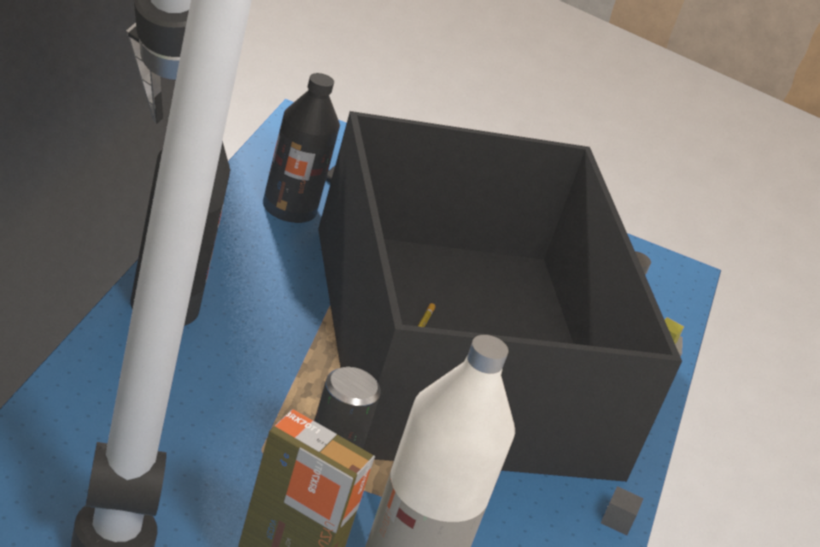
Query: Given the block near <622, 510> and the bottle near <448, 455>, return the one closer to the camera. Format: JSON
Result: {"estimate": "bottle"}
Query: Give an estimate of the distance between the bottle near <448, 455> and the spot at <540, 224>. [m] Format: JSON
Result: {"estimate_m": 0.7}
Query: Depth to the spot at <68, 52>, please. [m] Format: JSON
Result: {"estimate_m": 1.6}
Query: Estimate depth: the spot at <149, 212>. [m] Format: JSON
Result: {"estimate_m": 1.6}
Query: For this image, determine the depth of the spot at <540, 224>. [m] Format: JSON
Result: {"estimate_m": 1.9}
